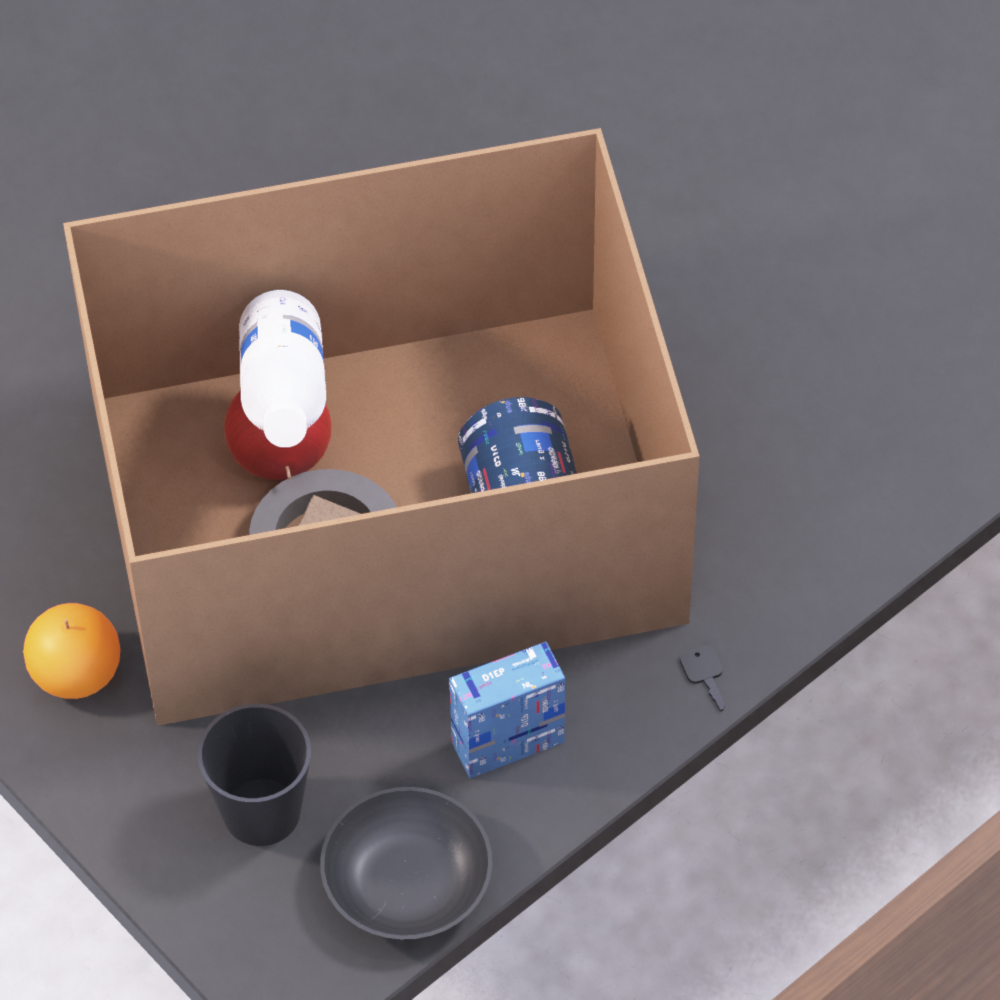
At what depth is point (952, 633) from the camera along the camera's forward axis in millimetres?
3736

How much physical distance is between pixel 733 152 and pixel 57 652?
719mm

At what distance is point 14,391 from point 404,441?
0.307 metres

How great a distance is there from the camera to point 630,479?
8.655ft

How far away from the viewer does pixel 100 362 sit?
289.2 cm

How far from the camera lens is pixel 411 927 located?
105.04 inches

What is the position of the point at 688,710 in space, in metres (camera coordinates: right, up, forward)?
(0.138, -0.154, 2.774)

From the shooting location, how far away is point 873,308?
2975mm

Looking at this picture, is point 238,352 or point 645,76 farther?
point 645,76

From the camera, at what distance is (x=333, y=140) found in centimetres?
307.4

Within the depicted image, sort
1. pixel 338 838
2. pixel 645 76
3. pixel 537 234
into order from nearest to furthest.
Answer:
1. pixel 338 838
2. pixel 537 234
3. pixel 645 76

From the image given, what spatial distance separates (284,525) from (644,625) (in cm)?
28.4

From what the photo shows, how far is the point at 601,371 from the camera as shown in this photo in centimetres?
294.0

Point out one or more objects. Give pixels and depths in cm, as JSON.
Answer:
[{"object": "key", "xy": [703, 670], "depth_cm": 278.9}, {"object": "box", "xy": [507, 709], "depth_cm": 268.6}]

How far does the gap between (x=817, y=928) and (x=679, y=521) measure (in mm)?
959

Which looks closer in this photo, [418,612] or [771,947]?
[418,612]

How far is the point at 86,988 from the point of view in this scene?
11.582 feet

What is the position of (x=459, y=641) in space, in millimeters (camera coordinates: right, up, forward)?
(-30, -103, 2766)
